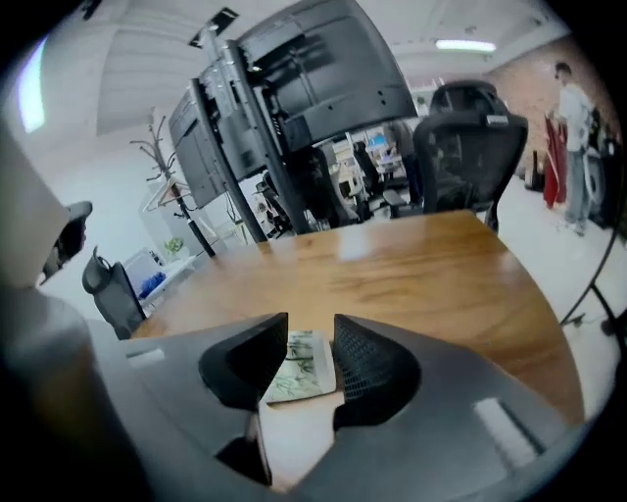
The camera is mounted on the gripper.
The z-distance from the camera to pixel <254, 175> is 21.9in.
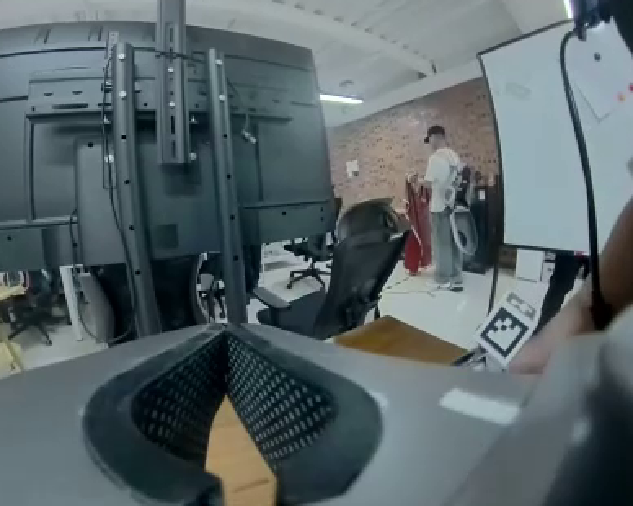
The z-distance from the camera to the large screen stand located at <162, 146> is 16.2in.
